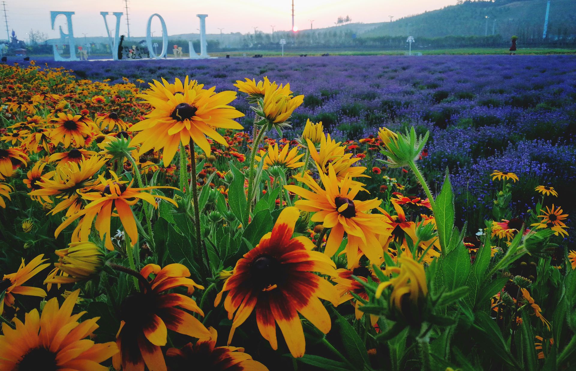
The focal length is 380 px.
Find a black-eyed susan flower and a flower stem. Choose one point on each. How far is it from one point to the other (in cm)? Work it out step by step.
Black-eyed susan flower: pixel (281, 285), depth ≈ 28.2 cm
Flower stem: pixel (197, 212), depth ≈ 35.2 cm
Gap across the image ≈ 9.3 cm
Depth gap = 35.2 - 28.2 = 7.0 cm
Total distance = √(gap across the image² + depth gap²) = √(9.3² + 7.0²) = 11.6 cm
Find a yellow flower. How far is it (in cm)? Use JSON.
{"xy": [187, 121], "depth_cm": 33.6}
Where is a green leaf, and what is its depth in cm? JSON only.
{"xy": [445, 213], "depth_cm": 32.4}
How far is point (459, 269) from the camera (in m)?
0.285
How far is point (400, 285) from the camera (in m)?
0.198
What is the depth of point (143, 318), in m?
0.273
